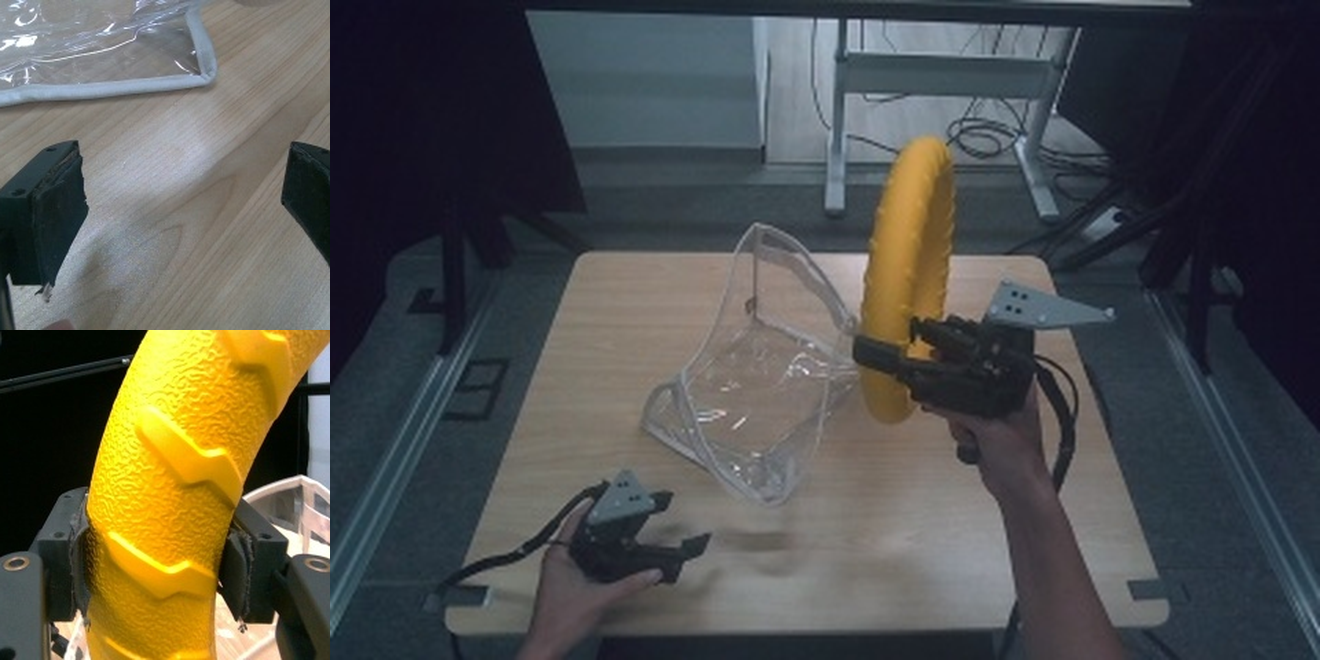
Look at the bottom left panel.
I want to know how far the surface at (326,528) is from the camera. Tell me briefly. -> The scene depth at the surface at (326,528) is 34.2 cm.
What's the distance to the surface at (204,453) from the camera position? Tell me briefly. -> The surface at (204,453) sits 7.0 cm from the camera.
Along the viewing direction, how far away is the surface at (95,491)? Answer in a sentence. -> From where the picture was taken, the surface at (95,491) is about 7.9 cm away.
Which is closer: the surface at (52,362), the surface at (114,614)? Answer in a sentence. -> Between the surface at (52,362) and the surface at (114,614), the one closer to the camera is the surface at (114,614).
